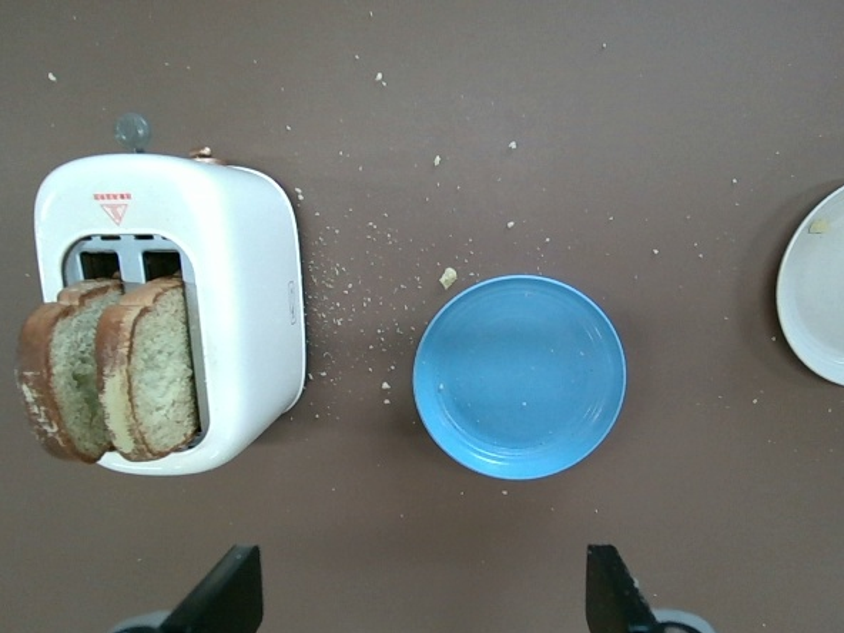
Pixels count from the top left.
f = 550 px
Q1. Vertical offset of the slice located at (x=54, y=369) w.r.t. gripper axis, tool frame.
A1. 3.7 cm up

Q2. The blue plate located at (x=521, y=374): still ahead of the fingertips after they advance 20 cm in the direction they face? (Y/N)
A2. Y

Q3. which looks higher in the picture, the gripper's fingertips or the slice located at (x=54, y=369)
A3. the slice located at (x=54, y=369)

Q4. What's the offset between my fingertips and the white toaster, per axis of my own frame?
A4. 19.5 cm to the left, 12.9 cm up, 19.8 cm forward

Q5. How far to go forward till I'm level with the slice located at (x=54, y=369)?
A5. about 14.9 cm

